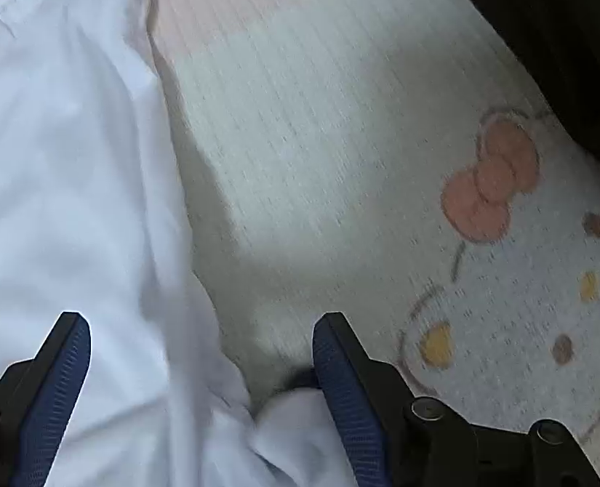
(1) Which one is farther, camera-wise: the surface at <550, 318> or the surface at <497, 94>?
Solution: surface at <497, 94>
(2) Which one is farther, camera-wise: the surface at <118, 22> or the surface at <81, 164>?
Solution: surface at <118, 22>
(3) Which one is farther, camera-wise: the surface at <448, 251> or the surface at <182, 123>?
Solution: surface at <182, 123>
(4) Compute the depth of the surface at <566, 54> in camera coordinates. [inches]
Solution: 6.0
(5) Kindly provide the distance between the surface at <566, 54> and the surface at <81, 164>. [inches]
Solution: 8.1
